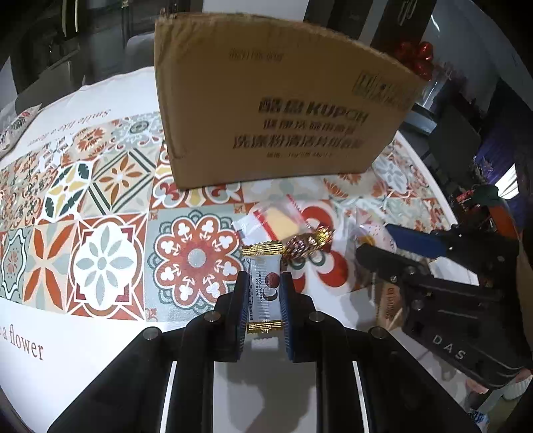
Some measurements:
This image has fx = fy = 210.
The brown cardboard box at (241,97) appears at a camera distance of 11.3 cm.
